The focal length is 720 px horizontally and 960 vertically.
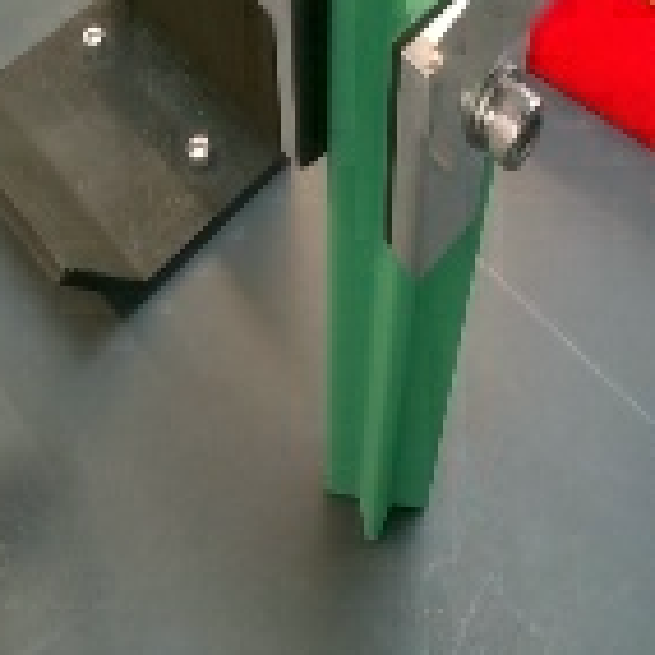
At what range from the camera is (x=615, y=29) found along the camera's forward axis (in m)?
0.29

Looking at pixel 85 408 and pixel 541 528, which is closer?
pixel 541 528

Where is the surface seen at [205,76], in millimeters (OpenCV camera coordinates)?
(-54, -83, 316)

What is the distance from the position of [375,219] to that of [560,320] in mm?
133

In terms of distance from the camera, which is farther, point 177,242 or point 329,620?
point 177,242

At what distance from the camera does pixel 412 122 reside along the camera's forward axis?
12.8 centimetres

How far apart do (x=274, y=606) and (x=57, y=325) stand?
0.386ft

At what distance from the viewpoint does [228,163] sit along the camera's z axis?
299mm

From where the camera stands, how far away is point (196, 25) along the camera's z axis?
0.30 meters

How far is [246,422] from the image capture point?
0.843 feet

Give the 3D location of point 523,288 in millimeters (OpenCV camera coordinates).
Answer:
(77, -12, 280)

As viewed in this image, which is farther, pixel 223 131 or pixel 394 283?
pixel 223 131

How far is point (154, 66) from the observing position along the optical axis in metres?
0.32

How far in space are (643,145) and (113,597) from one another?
0.26m

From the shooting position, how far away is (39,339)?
27.2cm

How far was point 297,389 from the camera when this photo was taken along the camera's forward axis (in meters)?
0.26

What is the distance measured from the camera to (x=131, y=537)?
0.24 metres

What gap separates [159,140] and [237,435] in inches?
4.28

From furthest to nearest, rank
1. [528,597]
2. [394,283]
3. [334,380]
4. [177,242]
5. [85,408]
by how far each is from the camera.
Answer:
[177,242]
[85,408]
[528,597]
[334,380]
[394,283]

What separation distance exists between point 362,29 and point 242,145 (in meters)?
0.17

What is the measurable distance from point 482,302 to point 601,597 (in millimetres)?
91

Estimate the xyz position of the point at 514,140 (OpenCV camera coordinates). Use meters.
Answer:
(0.031, -0.023, 0.117)

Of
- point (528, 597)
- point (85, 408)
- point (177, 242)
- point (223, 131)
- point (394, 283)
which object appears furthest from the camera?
point (223, 131)
